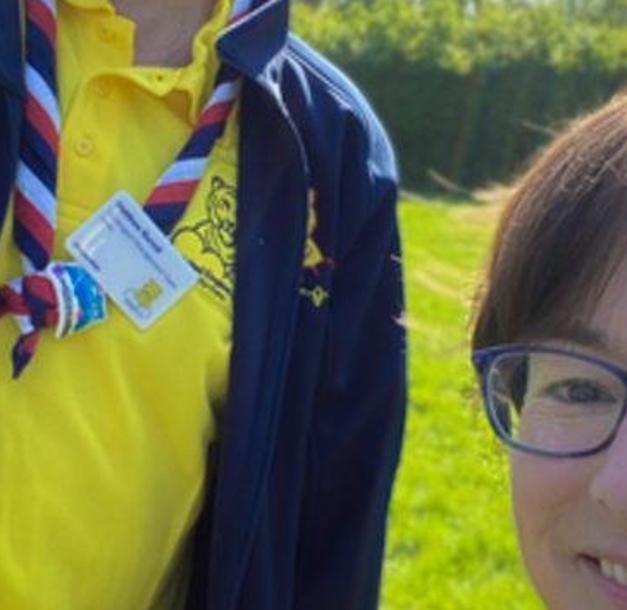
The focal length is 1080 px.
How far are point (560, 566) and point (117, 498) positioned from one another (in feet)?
2.75

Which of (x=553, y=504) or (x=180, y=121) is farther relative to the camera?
(x=180, y=121)

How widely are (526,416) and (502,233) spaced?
27 centimetres

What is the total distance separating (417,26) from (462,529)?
1619 centimetres

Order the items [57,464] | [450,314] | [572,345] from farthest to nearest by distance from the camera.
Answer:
[450,314] → [57,464] → [572,345]

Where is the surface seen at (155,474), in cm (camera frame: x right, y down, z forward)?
(-28, 29, 195)

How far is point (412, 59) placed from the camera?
19502 mm

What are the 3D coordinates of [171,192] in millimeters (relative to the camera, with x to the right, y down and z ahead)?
(-263, -210, 1989)

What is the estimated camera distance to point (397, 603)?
15.1ft

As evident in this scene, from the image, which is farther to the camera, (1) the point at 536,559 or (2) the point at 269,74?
(2) the point at 269,74

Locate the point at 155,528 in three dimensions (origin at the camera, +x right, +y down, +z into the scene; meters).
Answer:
(-0.28, 0.39, 1.96)

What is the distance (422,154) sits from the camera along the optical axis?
19485 mm

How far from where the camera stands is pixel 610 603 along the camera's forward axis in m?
1.30

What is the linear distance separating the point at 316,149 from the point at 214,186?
0.72 feet

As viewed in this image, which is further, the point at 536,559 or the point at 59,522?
the point at 59,522

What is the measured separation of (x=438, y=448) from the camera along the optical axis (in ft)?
20.6

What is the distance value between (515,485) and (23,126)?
1063 mm

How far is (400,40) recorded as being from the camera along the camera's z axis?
19.8 m

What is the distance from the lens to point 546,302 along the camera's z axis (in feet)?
4.57

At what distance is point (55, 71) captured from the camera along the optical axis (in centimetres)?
198

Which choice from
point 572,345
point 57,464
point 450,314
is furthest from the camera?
point 450,314

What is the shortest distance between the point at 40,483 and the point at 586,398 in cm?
96

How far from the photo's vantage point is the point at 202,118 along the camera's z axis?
2.05 meters
